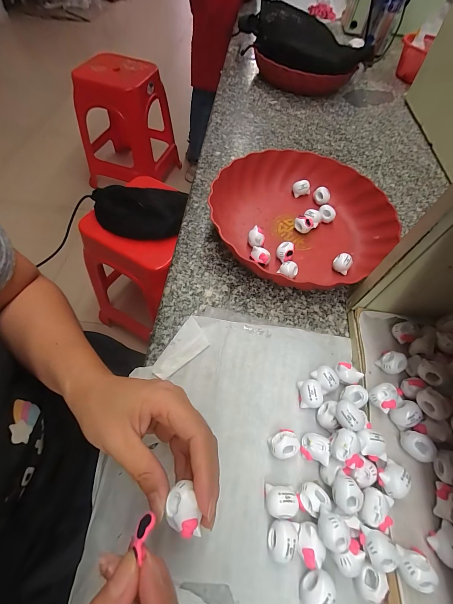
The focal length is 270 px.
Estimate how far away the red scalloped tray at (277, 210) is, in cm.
37.0
